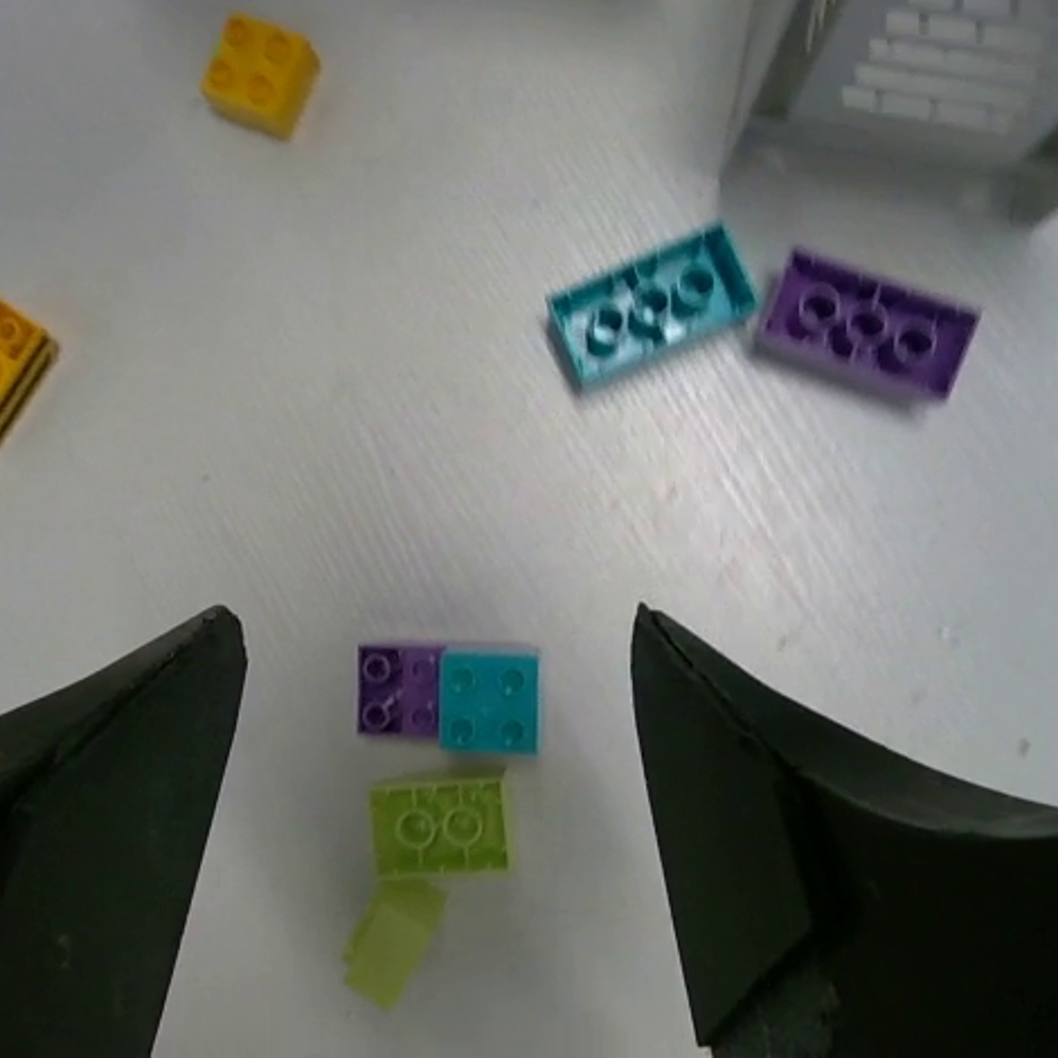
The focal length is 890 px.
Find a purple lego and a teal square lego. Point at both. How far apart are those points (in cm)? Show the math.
Purple lego: at (840, 320), depth ≈ 29.1 cm
Teal square lego: at (485, 685), depth ≈ 28.1 cm
Gap in the image plane ≈ 16.8 cm
Depth gap = 29.1 − 28.1 = 1.0 cm
Total distance = √(gap in the image plane² + depth gap²) = √(16.8² + 1.0²) = 16.8 cm
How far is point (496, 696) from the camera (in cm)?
28.0
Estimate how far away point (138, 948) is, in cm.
10.6
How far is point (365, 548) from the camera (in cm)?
32.5
